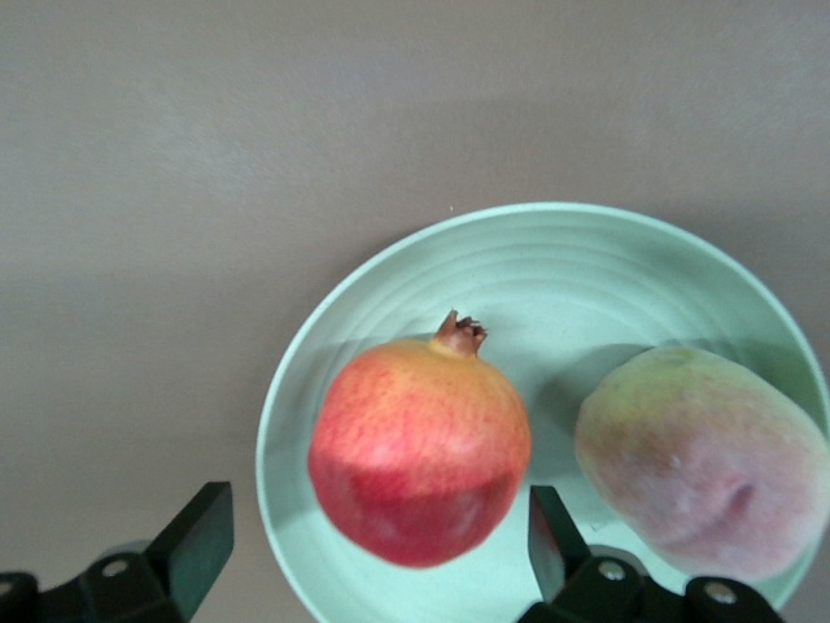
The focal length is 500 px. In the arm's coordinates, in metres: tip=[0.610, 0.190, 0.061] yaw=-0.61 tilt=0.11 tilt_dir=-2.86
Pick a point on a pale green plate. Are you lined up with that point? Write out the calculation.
Pale green plate: at (623, 253)
Spot straight below the gripper: (385, 496)
Offset right in the image: about 0.087 m
Offset up in the image: about 0.074 m
Image right, in the arm's axes = (cos(yaw), sin(yaw)) = (cos(-0.61), sin(-0.61)) = (0.820, -0.573)
Image up, in the arm's axes = (-sin(yaw), cos(yaw)) = (0.573, 0.820)
Move = offset right * image right + offset up * image up = 0.087 * (0.820, -0.573) + 0.074 * (0.573, 0.820) = (0.114, 0.011) m
Target = tip + move = (0.610, 0.190) + (0.114, 0.011) = (0.724, 0.201) m
Length of the move = sqrt(0.114^2 + 0.011^2) = 0.115 m
Lined up (within 0.02 m)? 0.115 >= 0.02, so no
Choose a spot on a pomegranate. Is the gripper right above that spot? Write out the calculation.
Pomegranate: at (418, 448)
Spot straight below the gripper: (385, 496)
Offset right in the image: about 0.012 m
Offset up in the image: about 0.022 m
Image right, in the arm's axes = (cos(yaw), sin(yaw)) = (cos(-0.61), sin(-0.61)) = (0.820, -0.573)
Image up, in the arm's axes = (-sin(yaw), cos(yaw)) = (0.573, 0.820)
Move = offset right * image right + offset up * image up = 0.012 * (0.820, -0.573) + 0.022 * (0.573, 0.820) = (0.022, 0.011) m
Target = tip + move = (0.610, 0.190) + (0.022, 0.011) = (0.632, 0.201) m
Length of the move = sqrt(0.022^2 + 0.011^2) = 0.025 m
Lined up (within 0.02 m)? 0.025 >= 0.02, so no
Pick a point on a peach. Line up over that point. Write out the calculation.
Peach: at (700, 458)
Spot straight below the gripper: (385, 496)
Offset right in the image: about 0.095 m
Offset up in the image: about 0.019 m
Image right, in the arm's axes = (cos(yaw), sin(yaw)) = (cos(-0.61), sin(-0.61)) = (0.820, -0.573)
Image up, in the arm's axes = (-sin(yaw), cos(yaw)) = (0.573, 0.820)
Move = offset right * image right + offset up * image up = 0.095 * (0.820, -0.573) + 0.019 * (0.573, 0.820) = (0.089, -0.039) m
Target = tip + move = (0.610, 0.190) + (0.089, -0.039) = (0.699, 0.151) m
Length of the move = sqrt(0.089^2 + (-0.039)^2) = 0.097 m
Lined up to begin with (within 0.02 m)? 0.097 >= 0.02, so no
